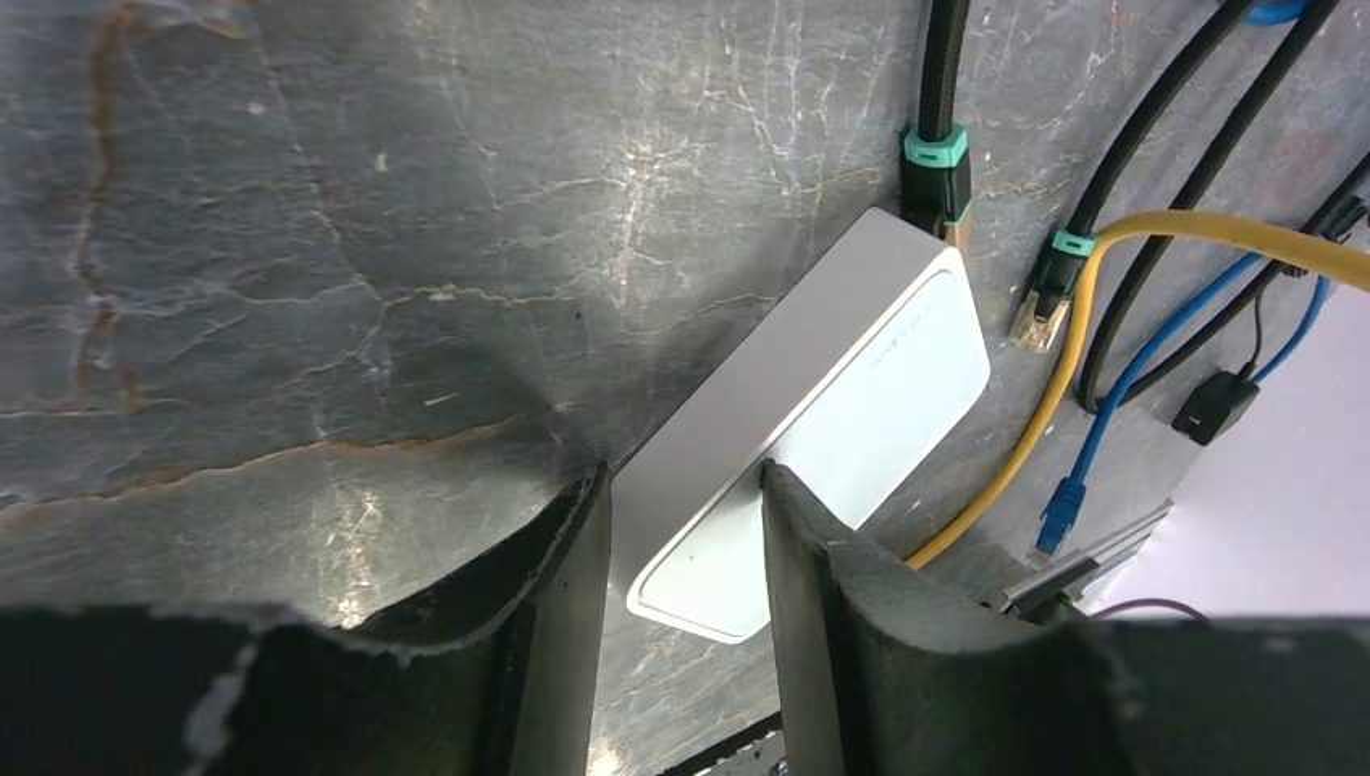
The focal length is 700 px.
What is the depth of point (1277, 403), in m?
0.658
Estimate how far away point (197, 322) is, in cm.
8.9
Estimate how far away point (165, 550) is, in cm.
10.3
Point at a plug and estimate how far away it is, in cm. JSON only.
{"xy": [1220, 400], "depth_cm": 47.1}
